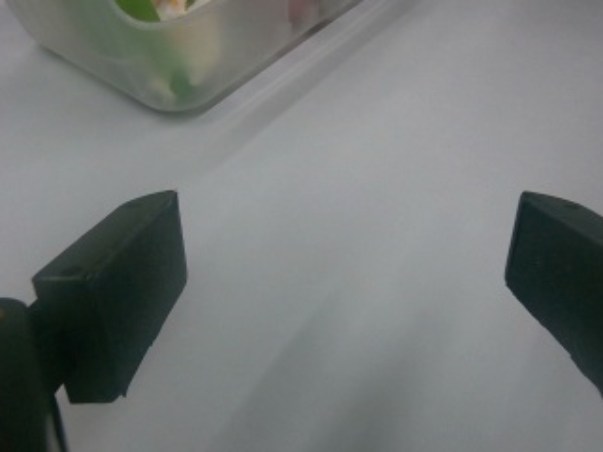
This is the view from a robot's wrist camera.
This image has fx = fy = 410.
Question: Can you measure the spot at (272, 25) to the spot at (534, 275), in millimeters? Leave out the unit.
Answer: 182

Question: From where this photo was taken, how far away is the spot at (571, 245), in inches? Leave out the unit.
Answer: 3.0

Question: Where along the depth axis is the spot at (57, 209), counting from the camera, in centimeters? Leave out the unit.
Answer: 17.2

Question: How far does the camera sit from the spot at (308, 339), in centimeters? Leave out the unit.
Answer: 13.8

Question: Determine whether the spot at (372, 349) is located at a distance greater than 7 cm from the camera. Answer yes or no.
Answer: yes

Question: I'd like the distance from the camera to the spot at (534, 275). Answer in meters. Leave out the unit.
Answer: 0.086

